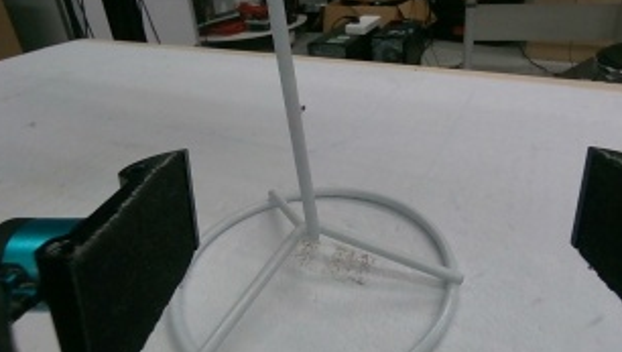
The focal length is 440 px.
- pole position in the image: (x=287, y=60)
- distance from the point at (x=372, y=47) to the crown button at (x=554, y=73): crown button not found
